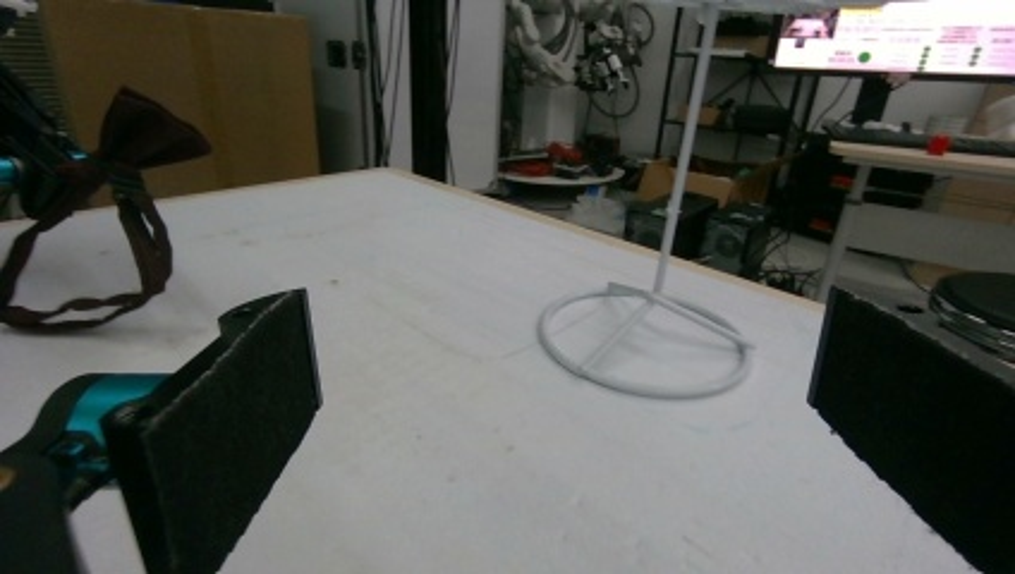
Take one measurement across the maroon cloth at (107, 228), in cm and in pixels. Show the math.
Real size: about 7.5 cm
Opposite edges: (57, 199), (171, 265)
Apparent size = sqrt((171 - 57)^2 + (265 - 199)^2) = 132 px
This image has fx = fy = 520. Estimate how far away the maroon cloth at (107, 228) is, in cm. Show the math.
Distance = focal length * real size / apparent size = 520 * 7.5 / 132 = 29.5 cm
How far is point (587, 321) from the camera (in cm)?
36.8
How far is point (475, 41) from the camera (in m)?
2.523
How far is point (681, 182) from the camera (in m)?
0.315
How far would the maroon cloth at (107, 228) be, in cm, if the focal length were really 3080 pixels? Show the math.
Distance = focal length * real size / apparent size = 3080 * 7.5 / 132 = 175.0 cm
